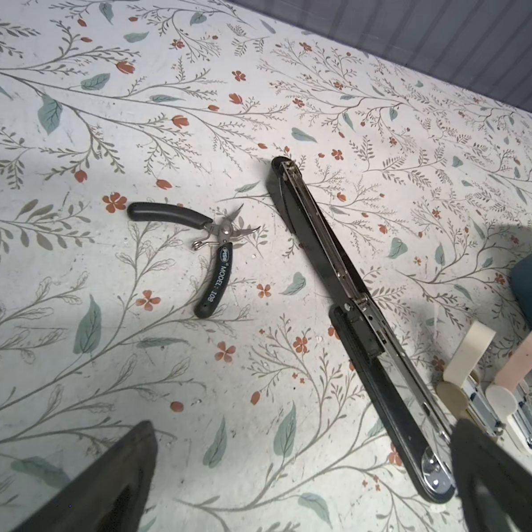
lateral correction for the pliers: left
Gripper-view vertical move to the pliers: up
the pliers approach depth from fingertips: 6 inches
